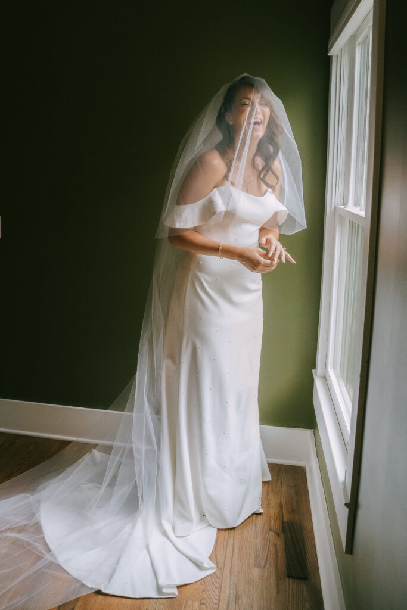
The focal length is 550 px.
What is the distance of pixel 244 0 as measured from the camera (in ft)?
8.05

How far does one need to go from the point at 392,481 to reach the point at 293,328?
167 cm

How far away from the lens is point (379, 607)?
1.14 metres

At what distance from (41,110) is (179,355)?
1431mm

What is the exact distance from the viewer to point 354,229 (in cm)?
221

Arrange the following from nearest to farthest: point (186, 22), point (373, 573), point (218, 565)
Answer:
point (373, 573)
point (218, 565)
point (186, 22)

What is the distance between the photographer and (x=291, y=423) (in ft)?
9.29

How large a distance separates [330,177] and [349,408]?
104cm

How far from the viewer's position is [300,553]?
2174 millimetres

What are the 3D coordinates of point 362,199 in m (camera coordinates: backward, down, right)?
(-2.03, -0.39, 0.58)

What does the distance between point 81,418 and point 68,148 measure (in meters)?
1.41

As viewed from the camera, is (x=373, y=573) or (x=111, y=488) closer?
(x=373, y=573)

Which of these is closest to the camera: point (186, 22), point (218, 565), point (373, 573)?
point (373, 573)

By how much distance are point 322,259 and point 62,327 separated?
4.54 ft

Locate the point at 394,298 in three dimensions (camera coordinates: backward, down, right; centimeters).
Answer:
(-115, -1, 40)

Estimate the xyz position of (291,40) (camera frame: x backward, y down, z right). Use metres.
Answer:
(-2.45, -1.17, 0.39)

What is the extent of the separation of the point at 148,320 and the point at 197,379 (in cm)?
32

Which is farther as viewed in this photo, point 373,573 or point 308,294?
point 308,294

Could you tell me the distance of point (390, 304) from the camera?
1.19m

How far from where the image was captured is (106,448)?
2.62m

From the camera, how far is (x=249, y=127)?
2029 millimetres

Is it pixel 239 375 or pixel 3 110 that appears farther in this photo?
pixel 3 110

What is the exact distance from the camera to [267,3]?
96.0 inches
